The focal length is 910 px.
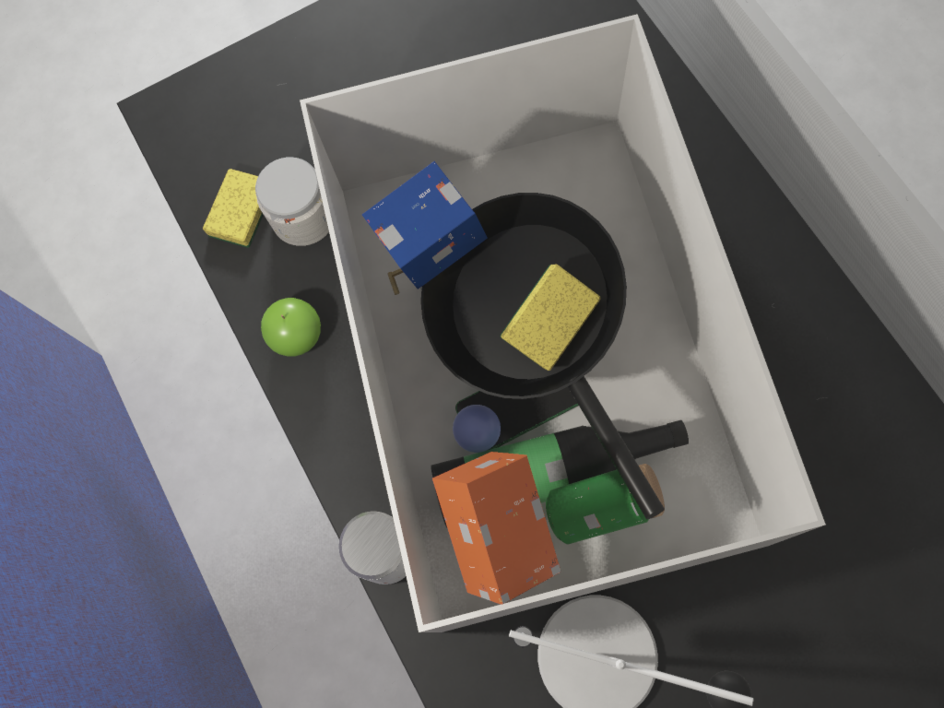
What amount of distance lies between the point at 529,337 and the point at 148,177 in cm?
136.1

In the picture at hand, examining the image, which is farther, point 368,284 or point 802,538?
point 368,284

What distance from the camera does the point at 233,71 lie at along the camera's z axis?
1317 millimetres

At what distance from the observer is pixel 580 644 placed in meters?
1.043

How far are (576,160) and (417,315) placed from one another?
12.05 inches

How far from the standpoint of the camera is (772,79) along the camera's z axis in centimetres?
109.2

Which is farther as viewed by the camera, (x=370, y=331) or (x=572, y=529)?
(x=370, y=331)

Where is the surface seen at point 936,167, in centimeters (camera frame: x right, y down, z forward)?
(99.3, -39.9, 194.5)

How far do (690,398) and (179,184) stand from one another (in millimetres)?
752

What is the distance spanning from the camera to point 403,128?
1.138m

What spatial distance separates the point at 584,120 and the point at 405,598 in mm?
665

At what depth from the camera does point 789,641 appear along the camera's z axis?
1.044 metres

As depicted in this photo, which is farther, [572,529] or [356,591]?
[356,591]

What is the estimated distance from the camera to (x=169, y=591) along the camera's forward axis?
61.64 inches

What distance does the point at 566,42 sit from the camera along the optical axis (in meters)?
1.054

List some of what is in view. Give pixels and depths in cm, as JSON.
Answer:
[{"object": "ball", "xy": [729, 685], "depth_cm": 81.7}, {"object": "jar", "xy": [292, 201], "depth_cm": 114.3}]

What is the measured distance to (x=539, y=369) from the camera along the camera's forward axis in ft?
3.479

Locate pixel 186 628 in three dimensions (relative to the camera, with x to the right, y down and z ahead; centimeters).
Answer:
(-48.7, 46.8, 155.1)
